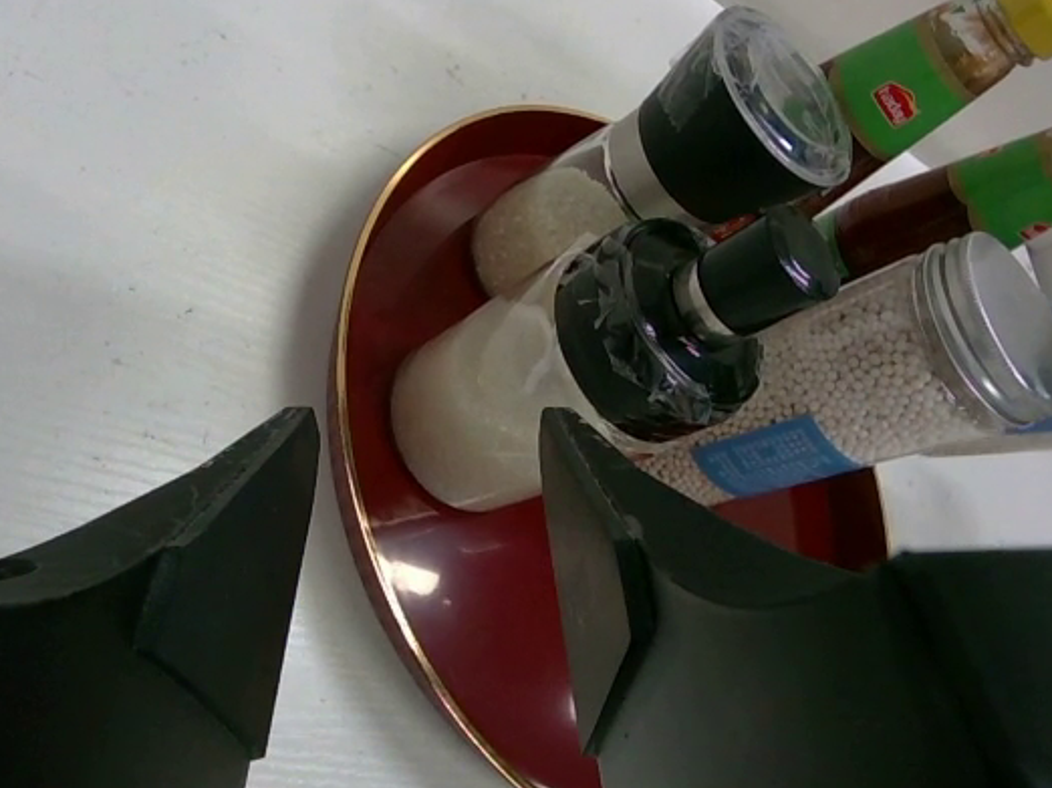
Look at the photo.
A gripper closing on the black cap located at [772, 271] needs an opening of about 3.0 cm.
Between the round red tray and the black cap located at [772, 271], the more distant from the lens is the round red tray.
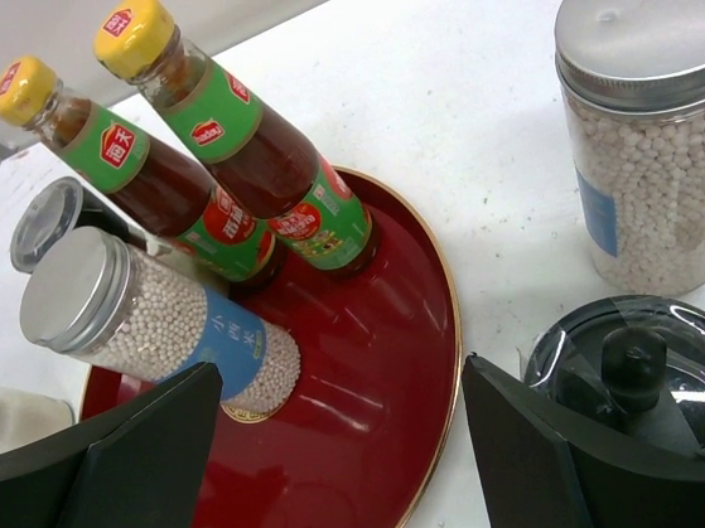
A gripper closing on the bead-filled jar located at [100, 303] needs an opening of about 5.4 cm.
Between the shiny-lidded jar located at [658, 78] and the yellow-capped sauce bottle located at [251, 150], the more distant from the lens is the yellow-capped sauce bottle.
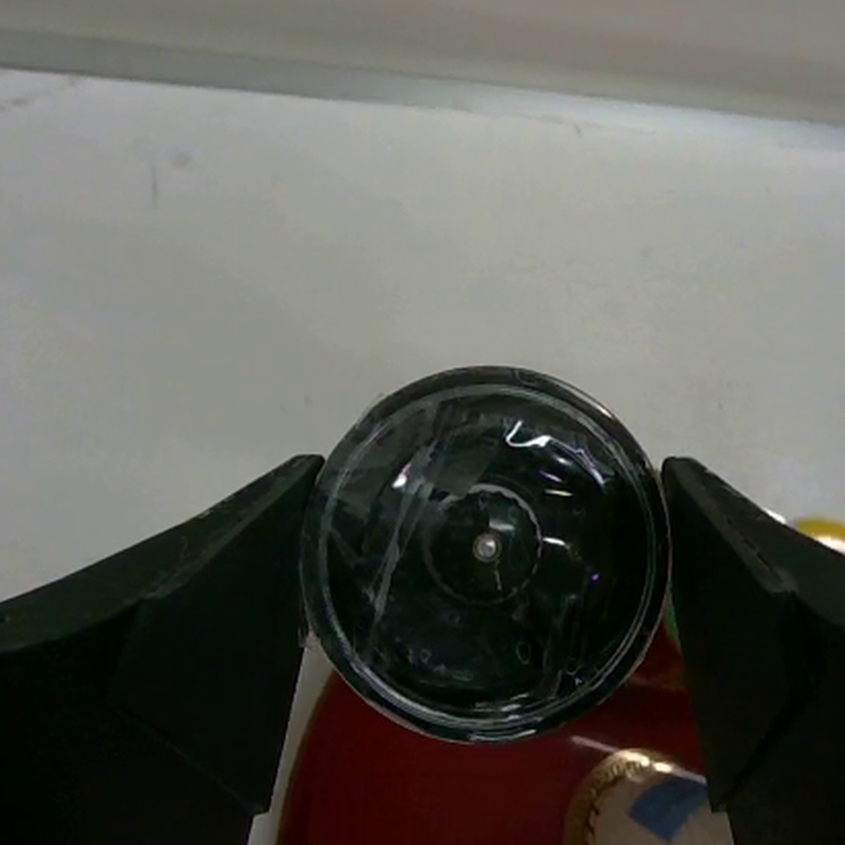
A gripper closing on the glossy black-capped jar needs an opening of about 6.1 cm.
